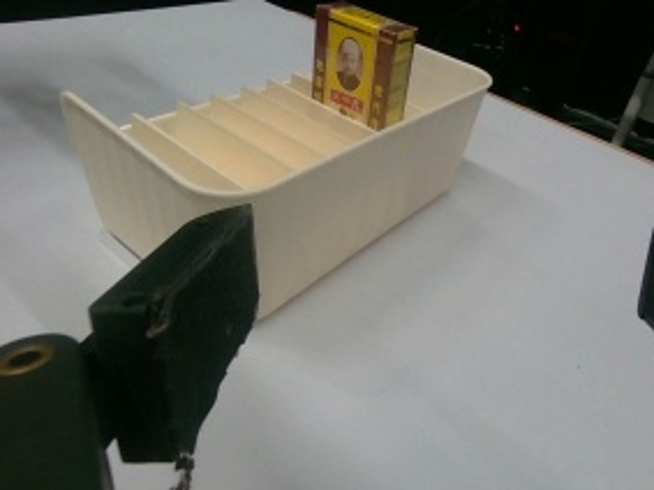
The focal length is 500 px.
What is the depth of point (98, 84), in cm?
44.2
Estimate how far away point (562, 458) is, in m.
0.228
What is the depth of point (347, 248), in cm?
29.2
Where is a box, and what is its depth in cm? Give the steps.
Pixel: (366, 63)
Opposite edges: (315, 59), (410, 75)
Size in the image = √((410 − 315)² + (75 − 59)²) = 96 px
Real size ≈ 6.7 cm
Depth = focal length × real size ÷ size in the image = 500 × 6.7 ÷ 96 = 34.9 cm
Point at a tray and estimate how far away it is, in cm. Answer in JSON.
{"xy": [292, 206], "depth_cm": 22.0}
